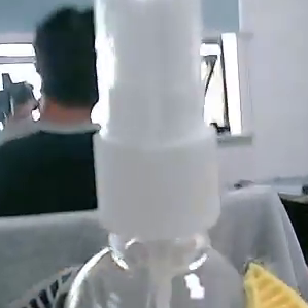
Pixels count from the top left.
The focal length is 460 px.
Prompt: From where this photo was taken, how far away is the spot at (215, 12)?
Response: About 258 cm.

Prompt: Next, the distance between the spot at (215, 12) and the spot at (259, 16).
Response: About 26 cm.

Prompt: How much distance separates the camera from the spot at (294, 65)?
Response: About 272 cm.

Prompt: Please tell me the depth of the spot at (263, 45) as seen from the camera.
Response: About 267 cm.

